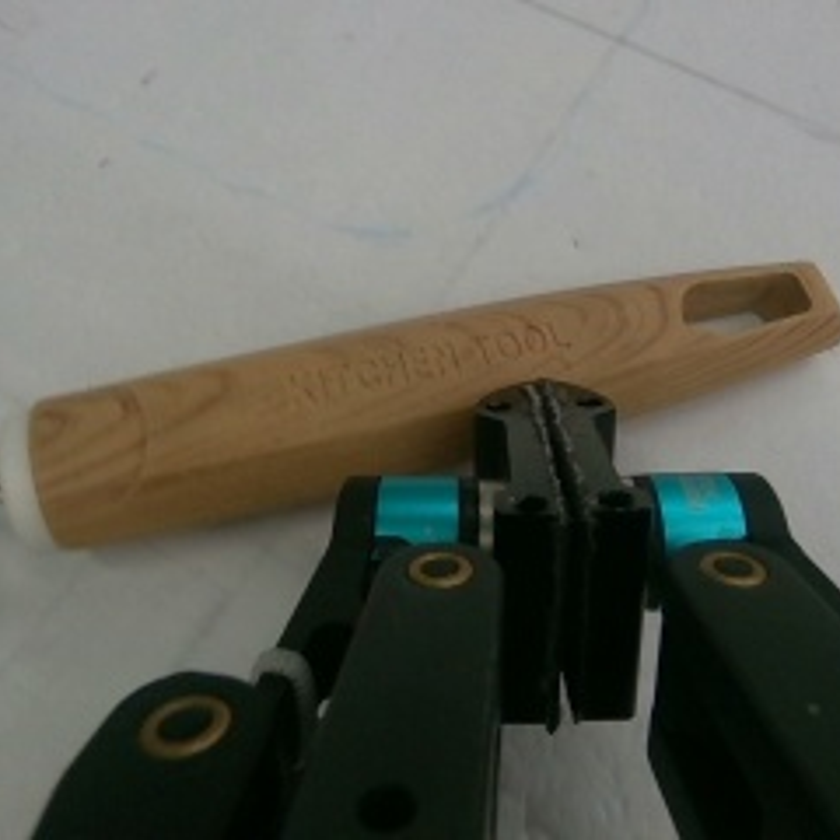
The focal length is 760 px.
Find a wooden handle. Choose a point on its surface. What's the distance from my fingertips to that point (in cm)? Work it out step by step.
Where the fingertips would meet: at (517, 463), depth ≈ 11.2 cm
Wooden handle: at (218, 442), depth ≈ 9.7 cm
Forward = object depth - fingertip depth = 9.7 - 11.2 = -1.5 cm
Right of the fingertips ≈ -3.9 cm
Down from the fingertips ≈ -0.4 cm
Straight-line distance = sqrt(forward^2 + right^2 + down^2) = sqrt((-1.5)^2 + (-3.9)^2 + (-0.4)^2) = 4.2 cm
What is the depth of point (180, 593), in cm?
10.1
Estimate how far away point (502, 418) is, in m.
0.087
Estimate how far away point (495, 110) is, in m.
0.139
